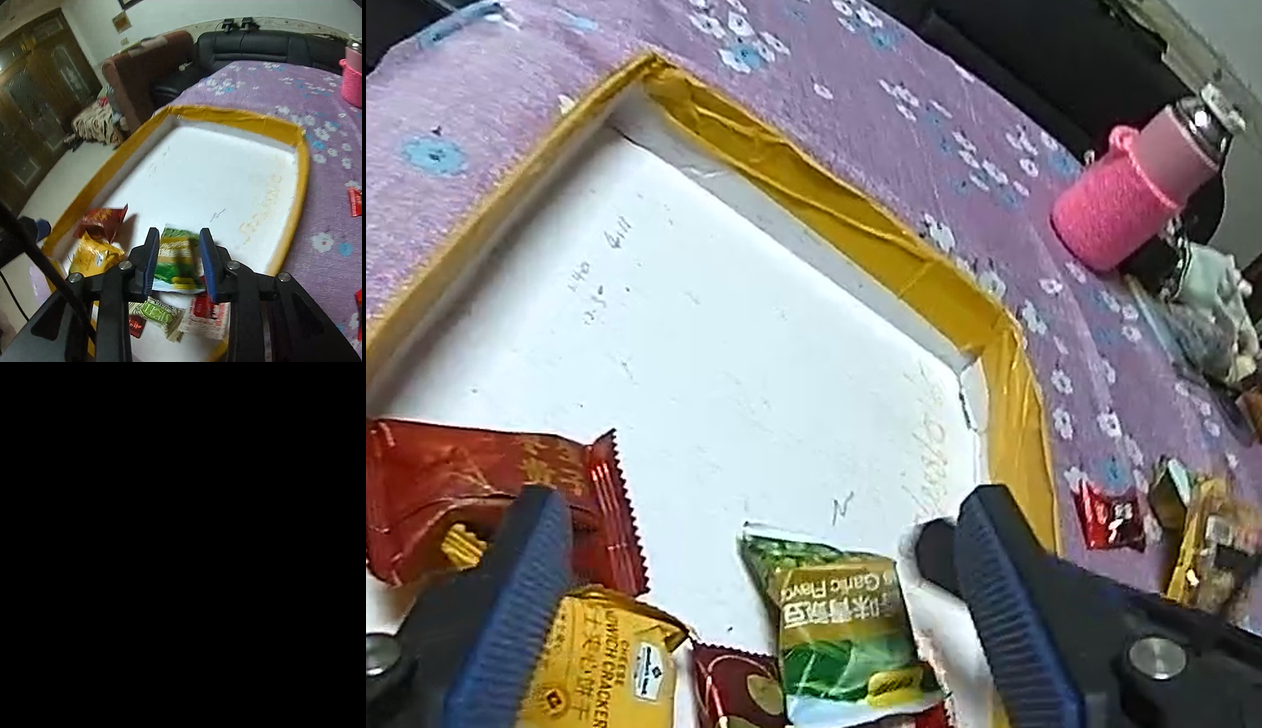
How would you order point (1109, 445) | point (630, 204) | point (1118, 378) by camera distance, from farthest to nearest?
point (1118, 378) > point (1109, 445) > point (630, 204)

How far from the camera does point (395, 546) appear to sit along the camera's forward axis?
0.148 metres

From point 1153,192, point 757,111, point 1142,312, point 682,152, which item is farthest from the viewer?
point 1142,312

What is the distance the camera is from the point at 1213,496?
0.401m

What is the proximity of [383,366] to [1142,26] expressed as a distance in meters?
1.818

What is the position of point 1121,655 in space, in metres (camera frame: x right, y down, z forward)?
(0.034, 0.032, 0.078)

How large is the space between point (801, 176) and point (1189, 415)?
1.248ft

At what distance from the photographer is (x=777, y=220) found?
0.356m

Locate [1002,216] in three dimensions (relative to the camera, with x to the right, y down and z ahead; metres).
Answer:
(0.144, -0.111, 0.587)

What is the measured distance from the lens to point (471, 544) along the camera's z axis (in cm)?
16.0

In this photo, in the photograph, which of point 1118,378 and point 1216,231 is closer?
point 1118,378

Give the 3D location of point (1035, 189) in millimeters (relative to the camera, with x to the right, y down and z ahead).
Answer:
(199, -152, 676)

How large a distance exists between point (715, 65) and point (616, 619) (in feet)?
1.103

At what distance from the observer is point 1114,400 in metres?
0.501

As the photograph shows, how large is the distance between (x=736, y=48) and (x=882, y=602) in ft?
1.218

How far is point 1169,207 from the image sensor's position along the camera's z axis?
59.0 cm

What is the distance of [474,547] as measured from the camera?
160 mm

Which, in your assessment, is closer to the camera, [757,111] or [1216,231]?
[757,111]

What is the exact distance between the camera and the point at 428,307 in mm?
193

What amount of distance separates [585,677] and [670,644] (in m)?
0.030

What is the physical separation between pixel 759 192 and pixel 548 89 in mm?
104

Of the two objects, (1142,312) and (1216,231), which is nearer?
(1142,312)

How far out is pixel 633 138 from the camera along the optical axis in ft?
1.093
